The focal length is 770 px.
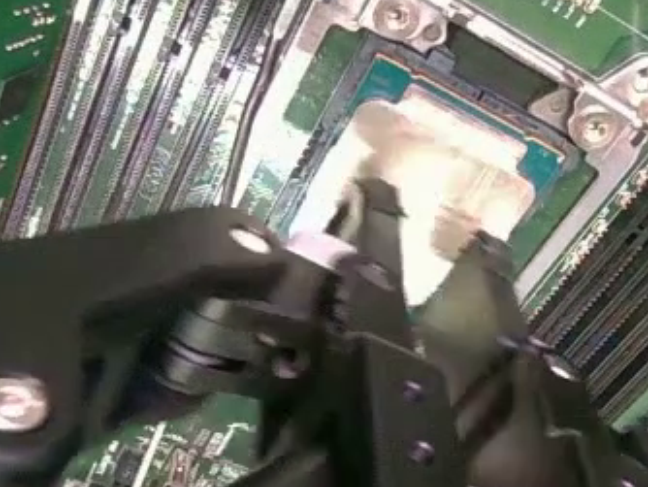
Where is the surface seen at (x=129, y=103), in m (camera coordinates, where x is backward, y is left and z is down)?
(-0.163, 0.040, -0.029)

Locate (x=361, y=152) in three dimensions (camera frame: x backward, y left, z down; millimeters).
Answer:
(-159, -8, -19)

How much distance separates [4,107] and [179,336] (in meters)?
0.070

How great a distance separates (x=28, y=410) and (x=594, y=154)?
130 millimetres

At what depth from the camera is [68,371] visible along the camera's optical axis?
7.2 cm

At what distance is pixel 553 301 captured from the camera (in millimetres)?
183

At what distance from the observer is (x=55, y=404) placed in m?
0.068

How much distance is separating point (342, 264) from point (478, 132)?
0.054 m

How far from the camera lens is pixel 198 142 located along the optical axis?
6.59 inches

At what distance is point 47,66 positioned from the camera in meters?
0.154

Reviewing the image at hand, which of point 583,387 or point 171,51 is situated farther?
point 171,51

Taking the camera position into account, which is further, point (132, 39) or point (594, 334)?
point (594, 334)

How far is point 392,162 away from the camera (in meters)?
0.160

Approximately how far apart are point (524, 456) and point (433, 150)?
74 mm

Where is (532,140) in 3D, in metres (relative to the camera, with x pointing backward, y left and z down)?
(-0.158, -0.043, -0.021)

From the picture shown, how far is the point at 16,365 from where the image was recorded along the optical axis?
7.0cm

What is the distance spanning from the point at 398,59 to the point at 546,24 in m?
0.030

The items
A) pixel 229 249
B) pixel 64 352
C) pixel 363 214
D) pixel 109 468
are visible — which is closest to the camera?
pixel 64 352

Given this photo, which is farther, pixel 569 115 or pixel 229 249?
pixel 569 115

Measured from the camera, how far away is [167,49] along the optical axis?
157 millimetres

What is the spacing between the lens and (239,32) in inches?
6.09

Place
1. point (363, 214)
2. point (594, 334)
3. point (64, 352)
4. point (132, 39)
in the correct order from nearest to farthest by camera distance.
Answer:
point (64, 352), point (363, 214), point (132, 39), point (594, 334)

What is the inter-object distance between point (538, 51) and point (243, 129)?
62 millimetres
